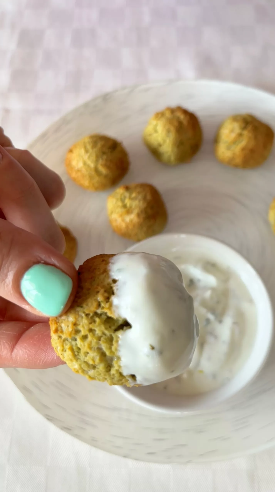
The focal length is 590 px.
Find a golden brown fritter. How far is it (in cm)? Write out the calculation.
Pixel: (92, 326)
Edges: (90, 258), (93, 378)
Apparent span = sqrt((93 - 90)^2 + (378 - 258)^2) = 120 px
Real span ≈ 3.7 cm
Distance = focal length * real span / apparent span = 590 * 3.7 / 120 = 18.2 cm
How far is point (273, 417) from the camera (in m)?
0.248
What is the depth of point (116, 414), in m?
0.256
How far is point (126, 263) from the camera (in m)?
0.185
